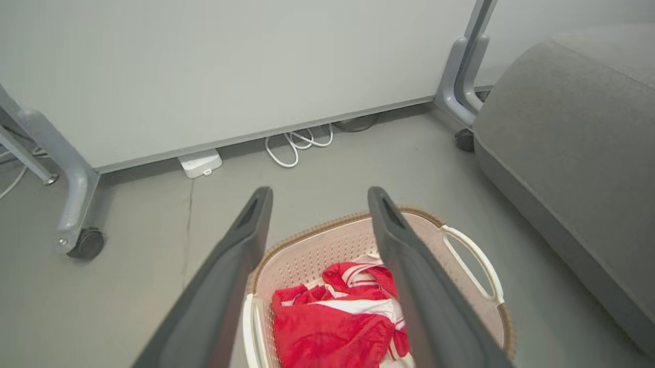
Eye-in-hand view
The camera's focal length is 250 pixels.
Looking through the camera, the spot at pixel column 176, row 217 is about 55.1 cm away.
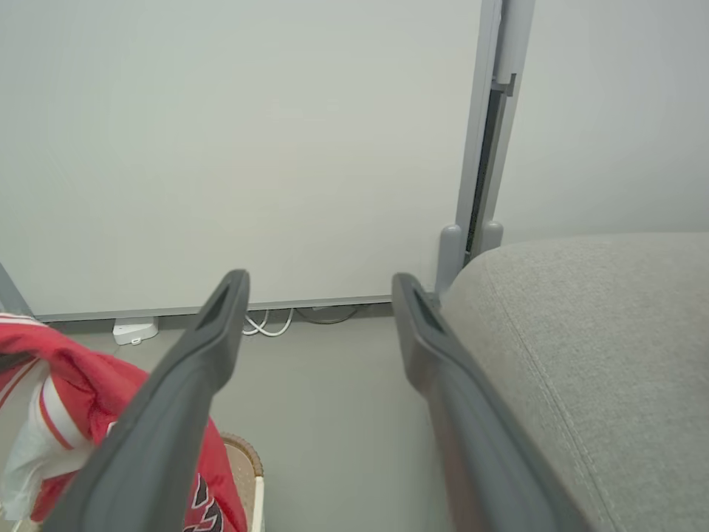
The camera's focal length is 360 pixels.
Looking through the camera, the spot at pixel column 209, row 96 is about 54.2 cm away.
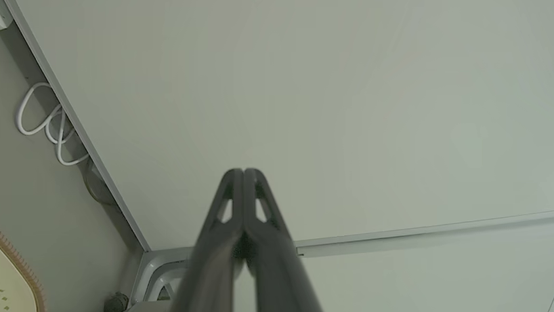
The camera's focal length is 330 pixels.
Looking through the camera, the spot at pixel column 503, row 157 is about 76.4 cm away.
